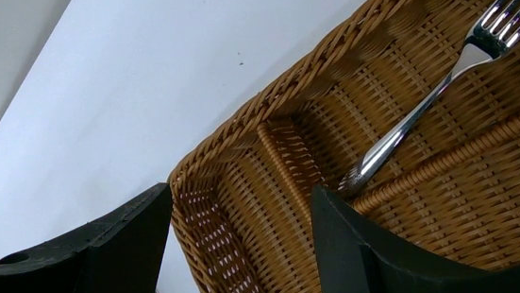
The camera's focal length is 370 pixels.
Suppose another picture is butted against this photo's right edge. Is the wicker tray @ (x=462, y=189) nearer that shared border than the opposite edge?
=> Yes
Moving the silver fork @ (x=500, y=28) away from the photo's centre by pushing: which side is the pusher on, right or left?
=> Left
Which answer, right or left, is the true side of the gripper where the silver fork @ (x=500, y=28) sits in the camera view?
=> Right
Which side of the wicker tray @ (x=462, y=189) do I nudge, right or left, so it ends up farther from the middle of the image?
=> Left
